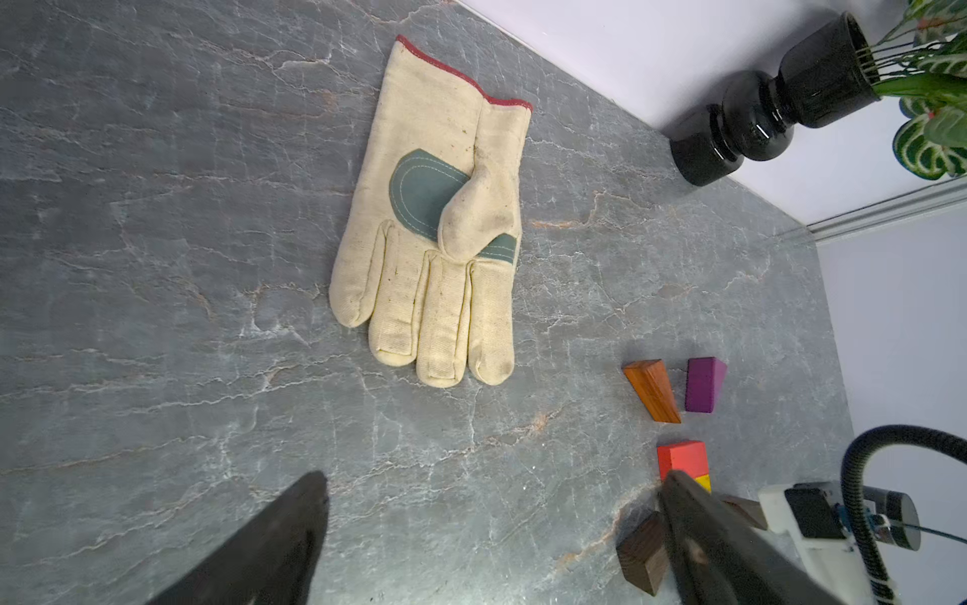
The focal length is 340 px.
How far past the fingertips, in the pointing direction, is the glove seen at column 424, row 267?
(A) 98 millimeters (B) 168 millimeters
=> (B) 168 millimeters
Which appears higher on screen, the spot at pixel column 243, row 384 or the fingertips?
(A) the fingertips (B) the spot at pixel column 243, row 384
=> (B) the spot at pixel column 243, row 384
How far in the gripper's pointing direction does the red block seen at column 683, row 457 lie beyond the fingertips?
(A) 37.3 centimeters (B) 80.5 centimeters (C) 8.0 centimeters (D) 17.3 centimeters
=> (D) 17.3 centimeters
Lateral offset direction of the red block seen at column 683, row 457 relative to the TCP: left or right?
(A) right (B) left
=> (A) right
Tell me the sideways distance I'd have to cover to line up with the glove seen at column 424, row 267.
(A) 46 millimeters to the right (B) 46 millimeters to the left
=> (B) 46 millimeters to the left
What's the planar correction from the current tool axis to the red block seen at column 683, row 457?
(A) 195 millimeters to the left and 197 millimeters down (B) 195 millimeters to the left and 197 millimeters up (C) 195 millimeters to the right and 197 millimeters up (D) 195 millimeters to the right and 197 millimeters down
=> (D) 195 millimeters to the right and 197 millimeters down
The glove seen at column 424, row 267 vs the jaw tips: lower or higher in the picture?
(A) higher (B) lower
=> (A) higher
